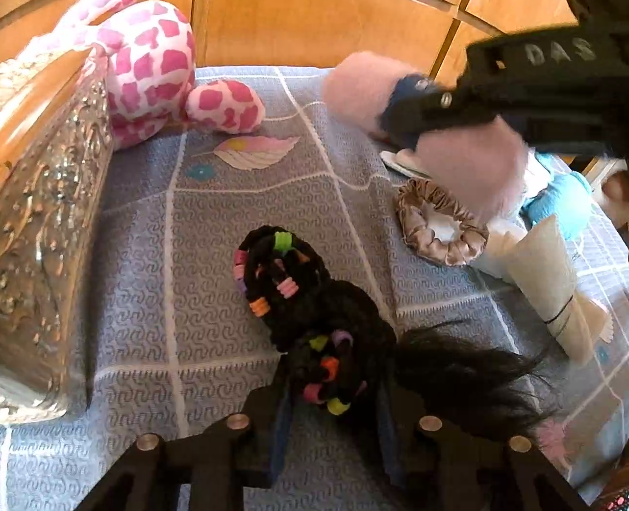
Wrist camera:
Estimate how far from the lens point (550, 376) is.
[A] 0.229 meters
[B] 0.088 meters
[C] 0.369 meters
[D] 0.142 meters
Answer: D
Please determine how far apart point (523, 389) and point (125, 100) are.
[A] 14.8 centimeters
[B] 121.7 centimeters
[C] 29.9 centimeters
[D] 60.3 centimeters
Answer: C
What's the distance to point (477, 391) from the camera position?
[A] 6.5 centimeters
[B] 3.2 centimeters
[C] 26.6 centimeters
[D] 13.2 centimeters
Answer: D
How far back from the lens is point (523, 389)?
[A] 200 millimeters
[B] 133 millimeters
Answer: B
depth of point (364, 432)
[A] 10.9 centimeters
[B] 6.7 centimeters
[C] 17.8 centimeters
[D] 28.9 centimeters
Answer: A
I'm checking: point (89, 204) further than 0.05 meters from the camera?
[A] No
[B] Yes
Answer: B
